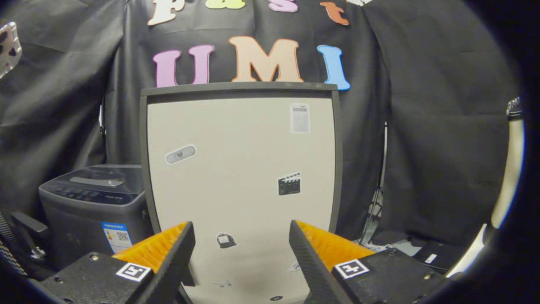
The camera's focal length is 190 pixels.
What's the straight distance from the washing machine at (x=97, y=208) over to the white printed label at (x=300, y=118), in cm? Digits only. 49.5
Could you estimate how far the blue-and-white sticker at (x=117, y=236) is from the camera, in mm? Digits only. 297
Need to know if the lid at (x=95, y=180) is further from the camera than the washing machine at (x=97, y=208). Yep
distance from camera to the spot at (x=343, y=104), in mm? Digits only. 919
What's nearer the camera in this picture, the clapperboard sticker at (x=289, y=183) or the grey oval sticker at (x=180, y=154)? grey oval sticker
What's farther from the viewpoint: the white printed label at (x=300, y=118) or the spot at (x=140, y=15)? spot at (x=140, y=15)
